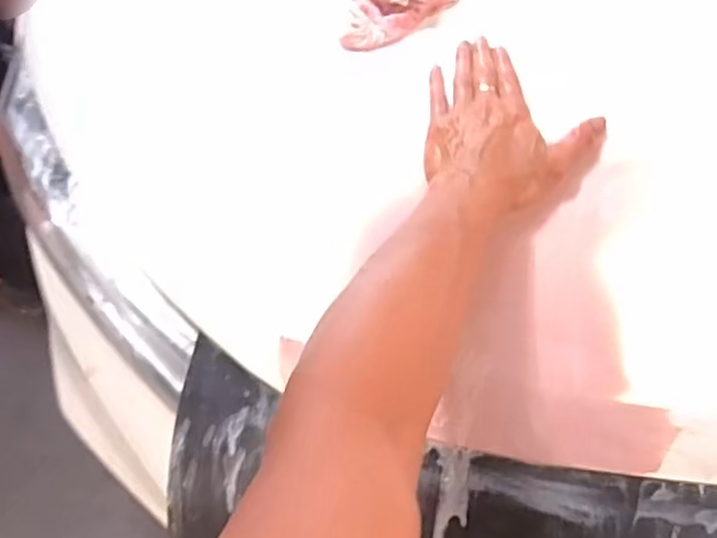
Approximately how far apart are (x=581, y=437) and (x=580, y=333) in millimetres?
74

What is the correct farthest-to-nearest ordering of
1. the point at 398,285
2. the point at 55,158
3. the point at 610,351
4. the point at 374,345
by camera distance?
1. the point at 55,158
2. the point at 610,351
3. the point at 398,285
4. the point at 374,345

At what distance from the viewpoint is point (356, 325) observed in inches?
12.59

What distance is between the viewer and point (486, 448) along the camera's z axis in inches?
18.31

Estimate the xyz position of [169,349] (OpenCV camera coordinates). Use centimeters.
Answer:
(-16.4, 7.0, 55.7)

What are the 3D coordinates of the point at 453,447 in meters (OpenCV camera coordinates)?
(0.072, 0.133, 0.471)

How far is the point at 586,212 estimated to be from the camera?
0.471 meters

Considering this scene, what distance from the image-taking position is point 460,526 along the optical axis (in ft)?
1.561

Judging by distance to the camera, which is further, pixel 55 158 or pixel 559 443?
pixel 55 158

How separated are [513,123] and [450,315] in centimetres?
19.5

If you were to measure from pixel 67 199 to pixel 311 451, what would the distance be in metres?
0.465

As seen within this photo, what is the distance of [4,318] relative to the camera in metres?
1.760

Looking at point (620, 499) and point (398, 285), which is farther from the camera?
point (620, 499)

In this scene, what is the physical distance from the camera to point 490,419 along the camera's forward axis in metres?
0.464

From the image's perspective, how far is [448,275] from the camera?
0.366 metres

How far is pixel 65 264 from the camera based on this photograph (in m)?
0.641

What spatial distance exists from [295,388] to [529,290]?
0.236 metres

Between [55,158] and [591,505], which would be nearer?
[591,505]

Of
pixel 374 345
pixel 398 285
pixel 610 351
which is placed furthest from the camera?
pixel 610 351

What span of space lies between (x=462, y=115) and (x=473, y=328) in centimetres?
17.0

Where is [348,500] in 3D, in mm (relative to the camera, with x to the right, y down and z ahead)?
(-3, 86, 236)

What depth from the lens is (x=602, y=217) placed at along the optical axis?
0.468 metres

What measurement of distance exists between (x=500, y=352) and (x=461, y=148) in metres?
0.156
